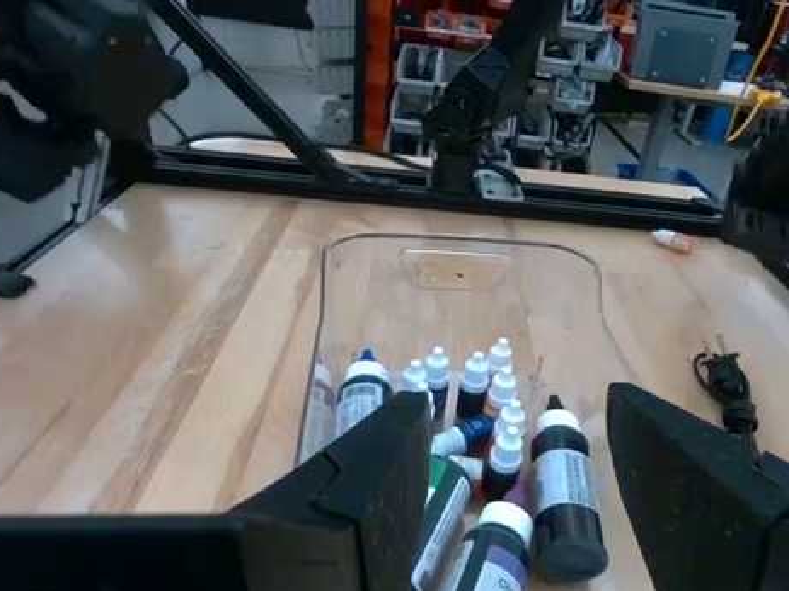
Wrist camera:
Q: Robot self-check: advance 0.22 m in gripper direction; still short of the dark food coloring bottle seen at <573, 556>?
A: No
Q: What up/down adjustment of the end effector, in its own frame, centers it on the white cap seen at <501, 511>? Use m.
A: Down: 0.125 m
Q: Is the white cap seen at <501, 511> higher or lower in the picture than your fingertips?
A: Lower
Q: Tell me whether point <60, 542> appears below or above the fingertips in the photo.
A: Below
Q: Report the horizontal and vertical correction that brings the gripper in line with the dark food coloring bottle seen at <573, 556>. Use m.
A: Right: 0.038 m, then down: 0.136 m
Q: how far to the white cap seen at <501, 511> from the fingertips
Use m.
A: 0.170 m
